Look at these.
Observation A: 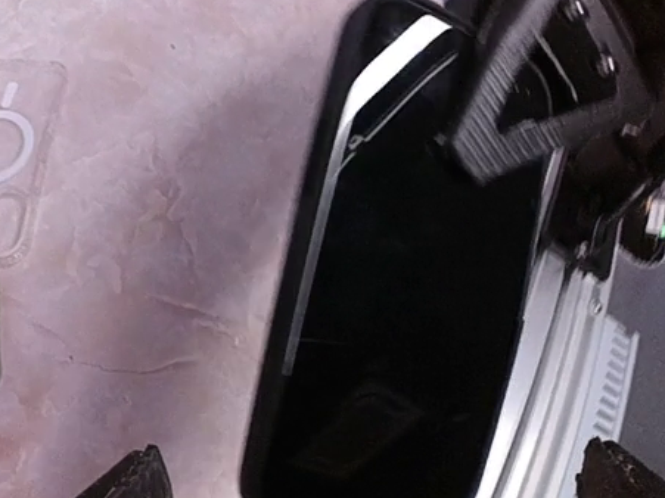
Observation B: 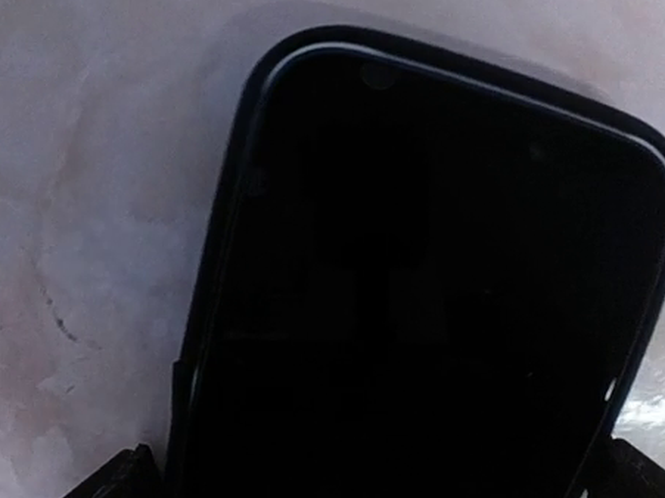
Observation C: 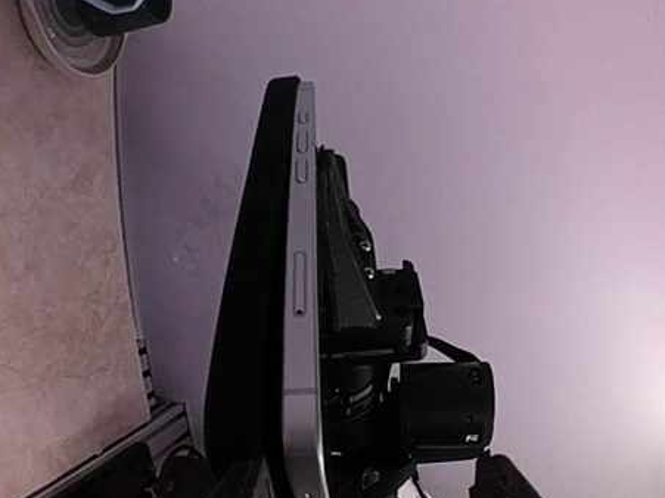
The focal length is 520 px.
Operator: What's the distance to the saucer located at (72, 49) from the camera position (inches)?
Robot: 19.4 in.
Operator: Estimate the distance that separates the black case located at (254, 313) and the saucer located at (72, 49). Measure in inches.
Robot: 20.3 in.
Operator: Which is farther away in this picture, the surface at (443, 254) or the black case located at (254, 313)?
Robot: The surface at (443, 254).
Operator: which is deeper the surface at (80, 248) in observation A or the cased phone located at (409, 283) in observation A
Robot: The surface at (80, 248) in observation A.
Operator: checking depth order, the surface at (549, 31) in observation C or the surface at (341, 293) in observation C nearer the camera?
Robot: The surface at (341, 293) in observation C.
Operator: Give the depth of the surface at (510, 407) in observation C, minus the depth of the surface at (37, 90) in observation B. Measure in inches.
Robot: 20.0 in.
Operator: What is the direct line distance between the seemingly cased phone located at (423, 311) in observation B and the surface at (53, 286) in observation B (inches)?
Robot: 2.8 in.
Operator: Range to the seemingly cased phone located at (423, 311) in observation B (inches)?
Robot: 3.3 in.
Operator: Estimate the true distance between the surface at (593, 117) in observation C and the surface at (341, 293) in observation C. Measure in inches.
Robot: 19.2 in.
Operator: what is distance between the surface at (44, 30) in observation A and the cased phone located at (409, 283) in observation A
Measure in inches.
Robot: 14.1 in.
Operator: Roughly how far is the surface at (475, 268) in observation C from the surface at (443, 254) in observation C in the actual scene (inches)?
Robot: 1.7 in.
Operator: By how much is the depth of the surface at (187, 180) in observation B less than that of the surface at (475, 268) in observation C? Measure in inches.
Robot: 20.1 in.
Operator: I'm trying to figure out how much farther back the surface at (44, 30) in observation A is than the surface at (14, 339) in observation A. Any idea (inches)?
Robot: 3.6 in.
